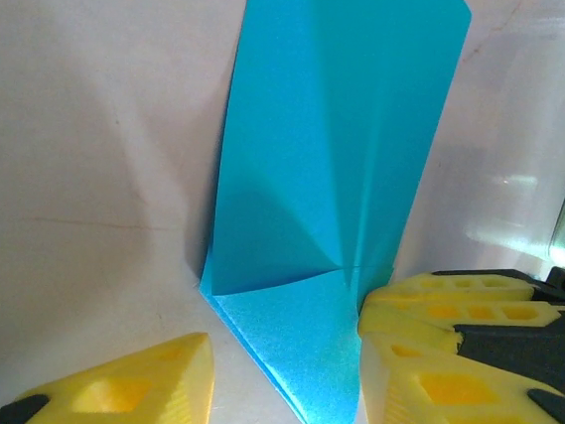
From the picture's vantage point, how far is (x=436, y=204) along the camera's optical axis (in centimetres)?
18.2

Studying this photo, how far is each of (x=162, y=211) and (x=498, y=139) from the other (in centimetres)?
20.5

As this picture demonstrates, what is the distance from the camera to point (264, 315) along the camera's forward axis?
0.114 metres

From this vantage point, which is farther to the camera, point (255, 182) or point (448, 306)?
point (448, 306)

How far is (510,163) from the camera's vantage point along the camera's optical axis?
24.8 centimetres

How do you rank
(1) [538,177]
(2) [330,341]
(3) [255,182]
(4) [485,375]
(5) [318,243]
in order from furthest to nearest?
(1) [538,177] > (2) [330,341] > (5) [318,243] > (3) [255,182] > (4) [485,375]

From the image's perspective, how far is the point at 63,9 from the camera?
0.196ft

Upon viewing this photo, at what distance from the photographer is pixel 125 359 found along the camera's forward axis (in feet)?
0.250

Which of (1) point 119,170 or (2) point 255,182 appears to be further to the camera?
(2) point 255,182

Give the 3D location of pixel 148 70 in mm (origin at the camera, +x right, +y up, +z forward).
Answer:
(-25, 26, 72)

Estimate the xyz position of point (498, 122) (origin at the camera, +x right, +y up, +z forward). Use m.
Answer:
(0.118, 0.049, 0.211)

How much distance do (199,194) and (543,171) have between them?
1.082 feet

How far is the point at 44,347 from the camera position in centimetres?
7.2

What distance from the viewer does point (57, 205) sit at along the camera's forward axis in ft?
0.220

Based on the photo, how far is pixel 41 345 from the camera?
0.072 m

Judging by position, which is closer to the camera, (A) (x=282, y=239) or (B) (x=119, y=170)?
(B) (x=119, y=170)

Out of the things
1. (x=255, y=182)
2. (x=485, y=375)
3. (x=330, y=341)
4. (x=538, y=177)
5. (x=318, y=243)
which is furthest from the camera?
(x=538, y=177)

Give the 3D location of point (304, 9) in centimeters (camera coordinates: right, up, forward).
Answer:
(0.5, 4.9, 9.3)

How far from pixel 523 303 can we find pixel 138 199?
0.131 meters

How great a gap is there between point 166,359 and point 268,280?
40mm

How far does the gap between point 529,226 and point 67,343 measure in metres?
0.369

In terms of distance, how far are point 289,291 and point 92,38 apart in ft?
0.274

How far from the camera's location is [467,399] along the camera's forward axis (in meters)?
0.071
